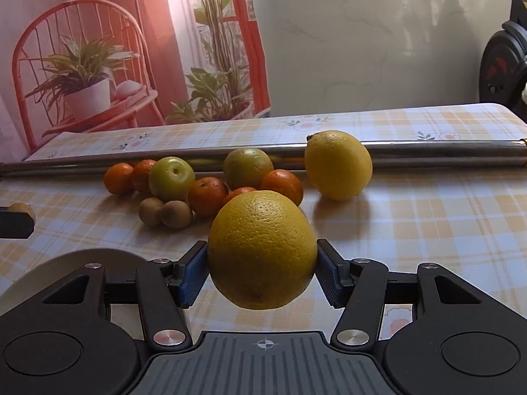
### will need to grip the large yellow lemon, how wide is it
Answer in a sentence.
Edge to edge, the large yellow lemon spans 4 cm.

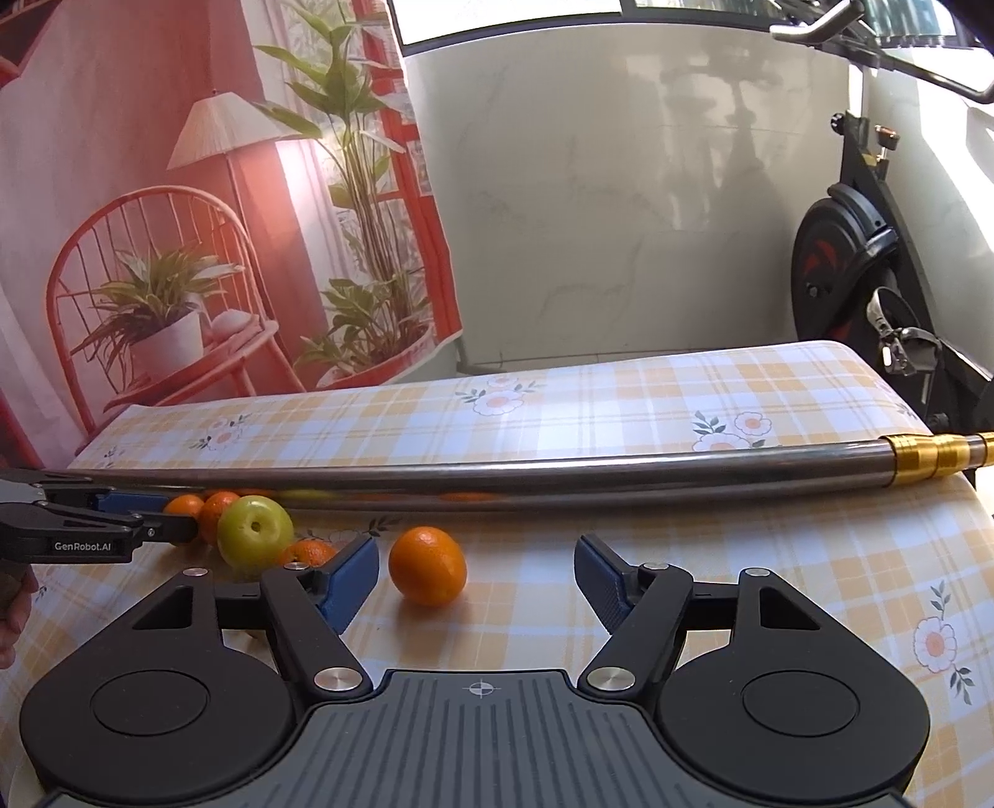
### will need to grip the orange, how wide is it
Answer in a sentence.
Edge to edge, the orange spans 4 cm.

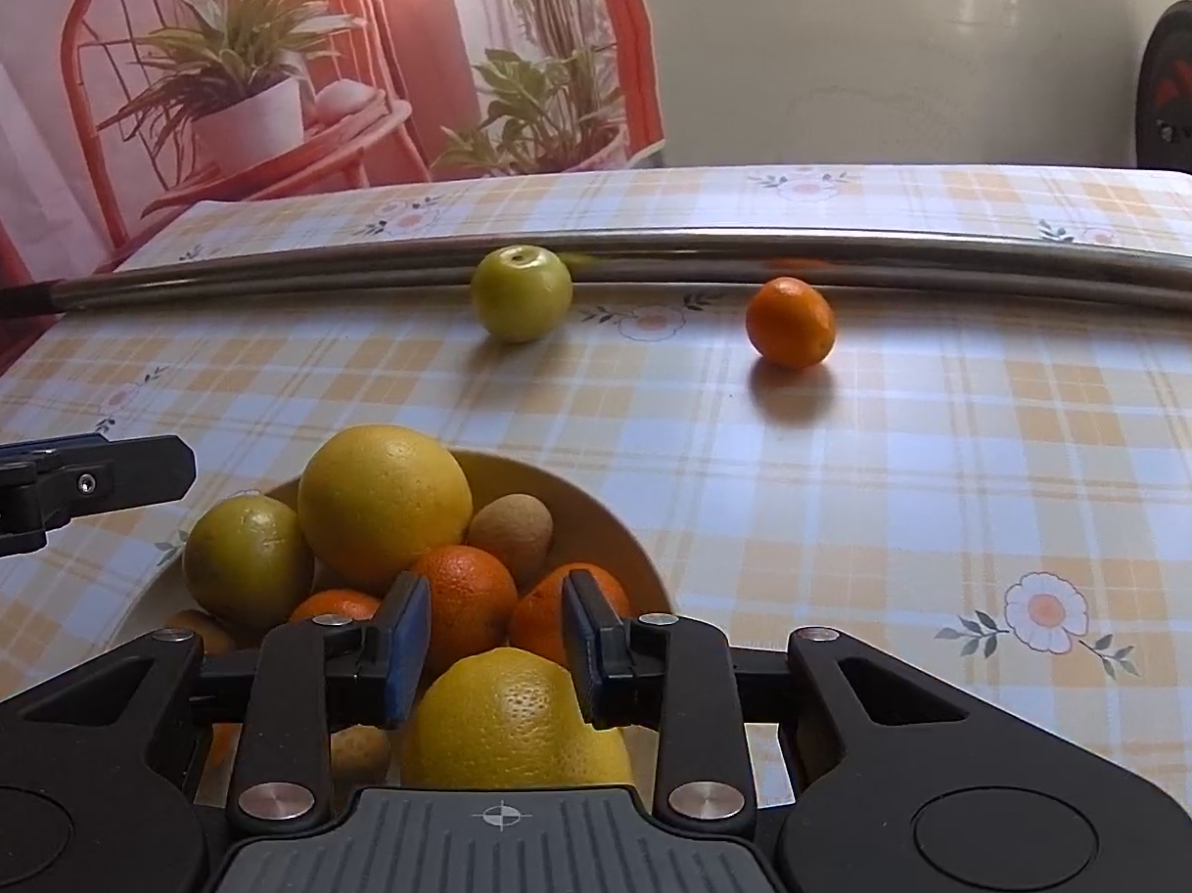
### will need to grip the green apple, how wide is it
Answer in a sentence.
Edge to edge, the green apple spans 5 cm.

